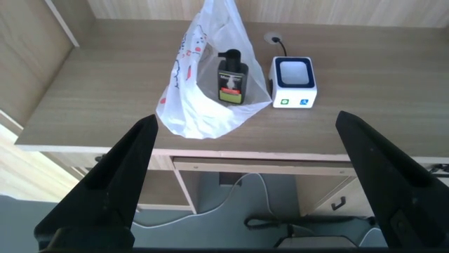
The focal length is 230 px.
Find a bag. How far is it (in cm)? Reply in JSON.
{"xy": [198, 117], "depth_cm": 43.7}
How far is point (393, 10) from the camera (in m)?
0.691
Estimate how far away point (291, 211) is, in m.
1.099
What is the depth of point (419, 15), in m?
0.701
